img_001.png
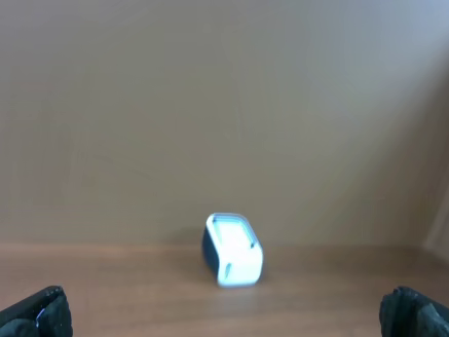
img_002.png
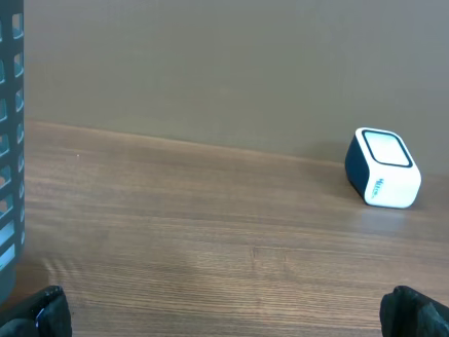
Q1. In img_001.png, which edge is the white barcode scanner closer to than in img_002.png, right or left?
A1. Left.

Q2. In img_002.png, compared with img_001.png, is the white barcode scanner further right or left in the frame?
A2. Right.

